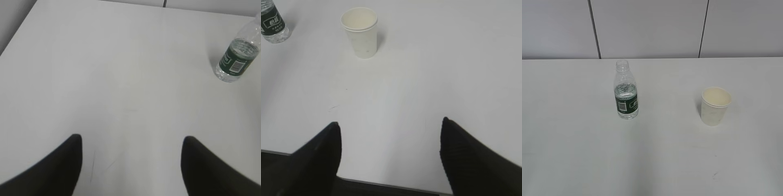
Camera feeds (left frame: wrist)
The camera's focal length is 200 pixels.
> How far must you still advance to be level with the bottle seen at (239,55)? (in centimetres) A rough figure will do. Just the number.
32
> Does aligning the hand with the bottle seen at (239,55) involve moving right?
yes
